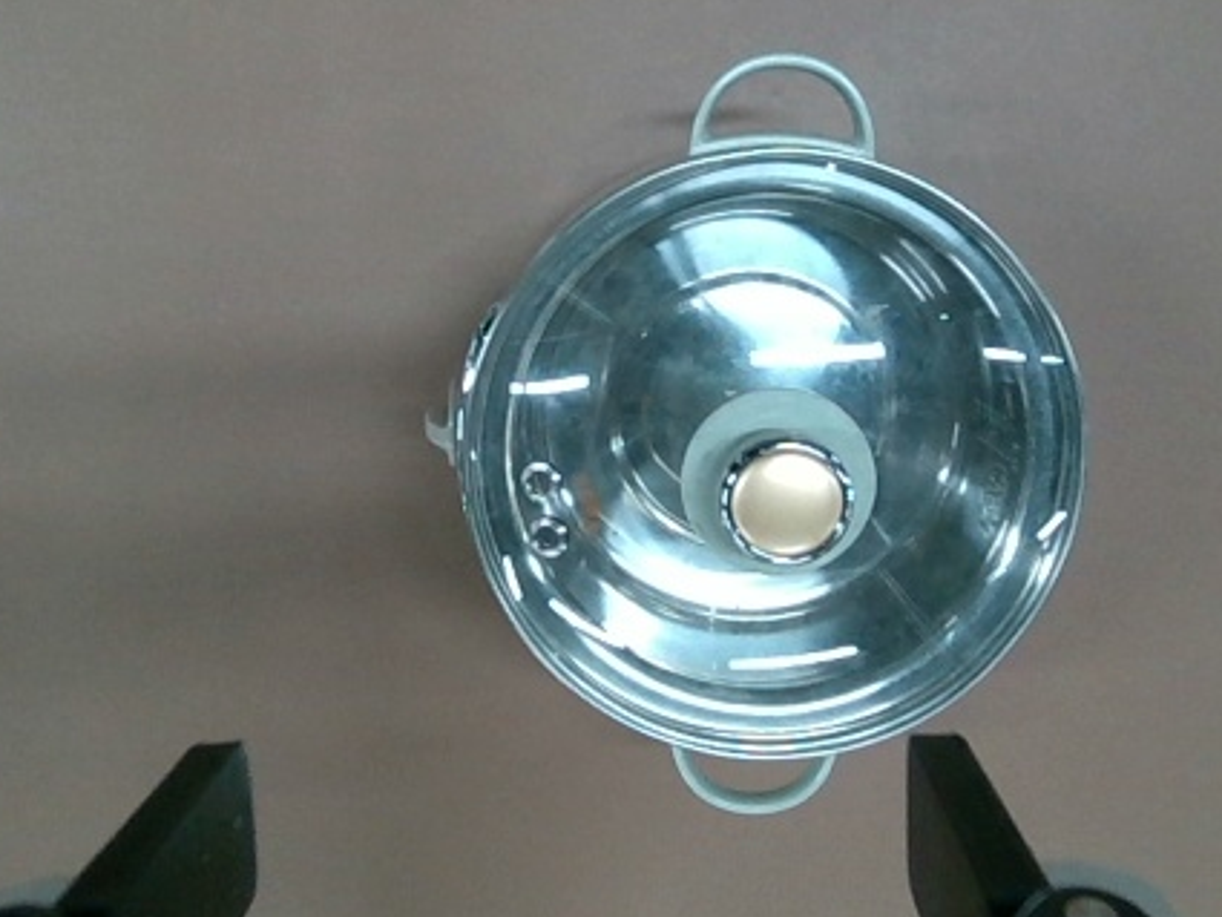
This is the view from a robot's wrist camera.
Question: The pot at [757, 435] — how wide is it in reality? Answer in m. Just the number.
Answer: 0.241

